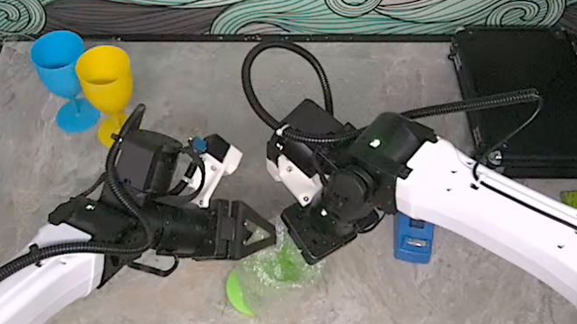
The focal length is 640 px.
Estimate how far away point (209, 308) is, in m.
0.896
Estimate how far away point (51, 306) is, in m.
0.537
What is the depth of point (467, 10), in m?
1.247
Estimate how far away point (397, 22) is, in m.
1.260
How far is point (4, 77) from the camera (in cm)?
118.5
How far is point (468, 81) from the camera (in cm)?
111.9
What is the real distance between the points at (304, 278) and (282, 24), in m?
0.635
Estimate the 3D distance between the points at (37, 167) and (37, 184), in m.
0.039
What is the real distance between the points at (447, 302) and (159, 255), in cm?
43.7
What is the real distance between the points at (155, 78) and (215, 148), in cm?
43.9
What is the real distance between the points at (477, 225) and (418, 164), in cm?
6.8
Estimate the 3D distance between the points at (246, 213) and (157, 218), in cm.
10.4
